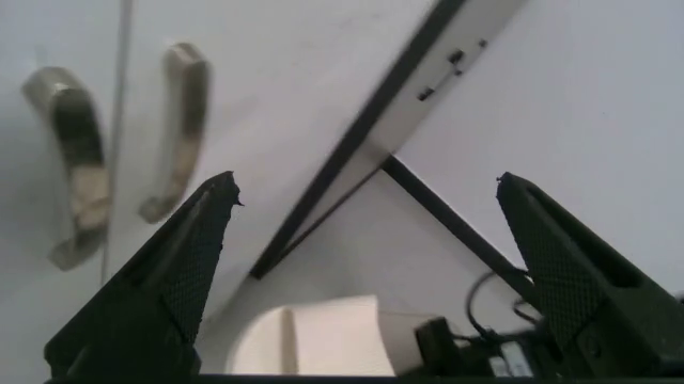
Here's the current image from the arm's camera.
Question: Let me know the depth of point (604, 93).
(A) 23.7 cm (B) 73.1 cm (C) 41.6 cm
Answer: (B)

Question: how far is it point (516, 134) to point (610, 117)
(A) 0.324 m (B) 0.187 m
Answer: (B)

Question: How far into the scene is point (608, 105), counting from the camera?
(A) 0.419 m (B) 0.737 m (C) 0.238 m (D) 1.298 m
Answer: (B)

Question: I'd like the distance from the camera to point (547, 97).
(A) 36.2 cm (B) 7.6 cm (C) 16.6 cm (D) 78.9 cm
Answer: (D)

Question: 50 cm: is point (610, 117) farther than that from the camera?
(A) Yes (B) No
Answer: (A)

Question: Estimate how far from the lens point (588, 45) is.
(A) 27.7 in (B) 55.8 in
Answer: (A)

